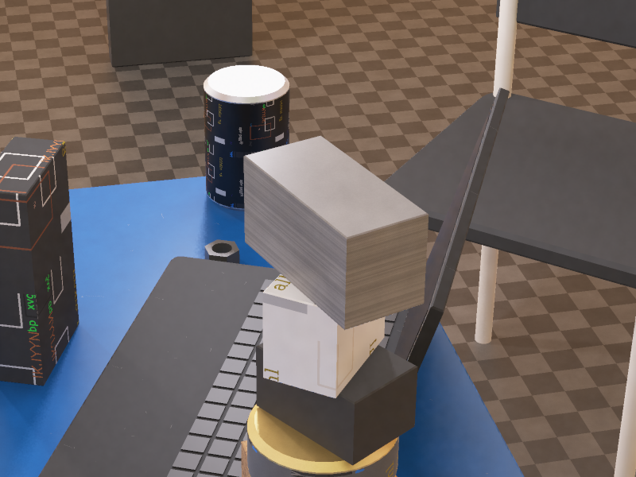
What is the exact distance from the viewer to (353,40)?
12.463 ft

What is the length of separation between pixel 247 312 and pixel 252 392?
10.4cm

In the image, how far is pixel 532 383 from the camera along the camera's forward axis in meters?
2.565

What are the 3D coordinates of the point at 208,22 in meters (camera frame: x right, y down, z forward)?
(-0.255, -0.504, 3.640)

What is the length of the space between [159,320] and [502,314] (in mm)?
1620

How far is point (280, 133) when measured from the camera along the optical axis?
133.7 centimetres

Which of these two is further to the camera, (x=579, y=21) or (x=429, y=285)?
(x=579, y=21)

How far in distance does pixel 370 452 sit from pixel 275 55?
9.623 ft

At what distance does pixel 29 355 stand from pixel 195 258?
19.5cm

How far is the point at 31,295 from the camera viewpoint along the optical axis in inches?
43.12

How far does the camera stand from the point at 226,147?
1.332 meters

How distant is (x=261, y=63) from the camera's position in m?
3.676

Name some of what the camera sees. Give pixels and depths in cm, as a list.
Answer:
- nut (222, 251): 129.3 cm
- box (35, 260): 108.7 cm

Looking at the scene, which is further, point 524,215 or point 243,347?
point 524,215

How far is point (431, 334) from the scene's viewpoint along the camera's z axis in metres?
0.889

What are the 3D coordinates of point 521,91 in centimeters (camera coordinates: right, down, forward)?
(46.5, -33.4, 355.5)

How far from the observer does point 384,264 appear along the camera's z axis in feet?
2.511
